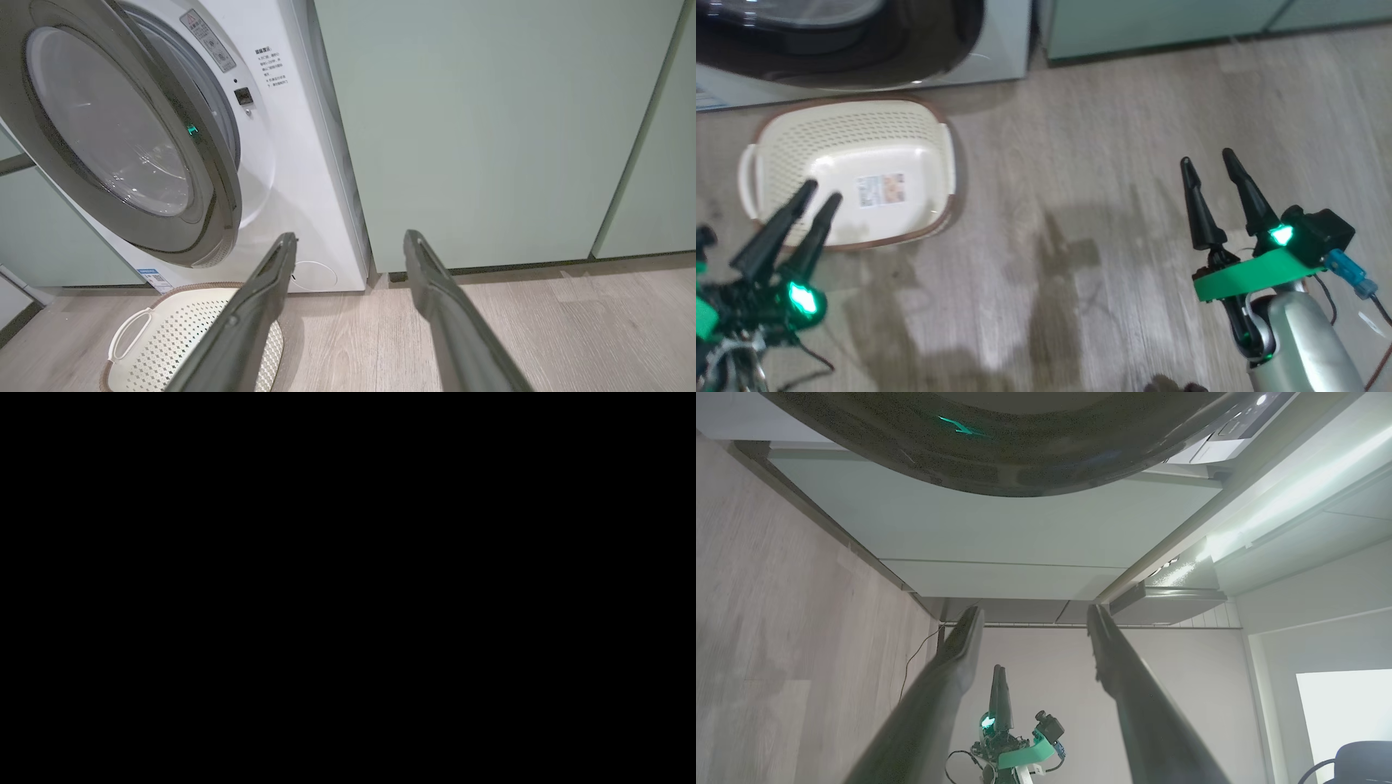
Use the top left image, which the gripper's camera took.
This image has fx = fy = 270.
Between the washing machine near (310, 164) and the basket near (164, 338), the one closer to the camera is the washing machine.
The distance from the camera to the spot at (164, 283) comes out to 69.9 cm.
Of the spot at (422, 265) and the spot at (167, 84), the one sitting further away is the spot at (167, 84).
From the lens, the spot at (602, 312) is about 47.8 cm away.
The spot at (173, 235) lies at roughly 46.9 cm from the camera.
